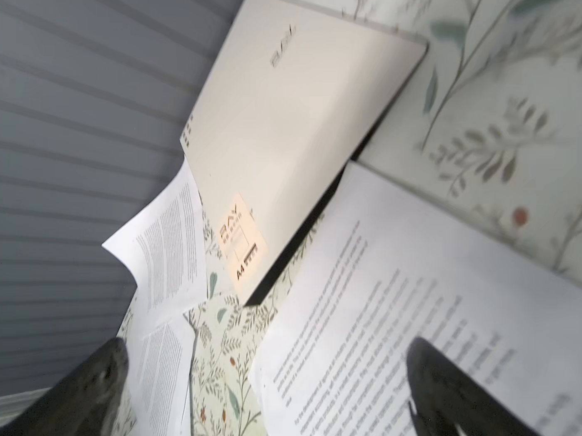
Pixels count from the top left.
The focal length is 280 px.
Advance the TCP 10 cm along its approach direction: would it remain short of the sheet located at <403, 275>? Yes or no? No
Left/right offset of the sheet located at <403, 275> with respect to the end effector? Maybe 8.2 cm right.
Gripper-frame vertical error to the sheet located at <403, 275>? Shift 2.8 cm down.
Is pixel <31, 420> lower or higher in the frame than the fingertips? In the frame, pixel <31, 420> appears lower than the fingertips.
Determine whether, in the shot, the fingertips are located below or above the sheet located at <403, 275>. The fingertips appear below the sheet located at <403, 275> in the shot.
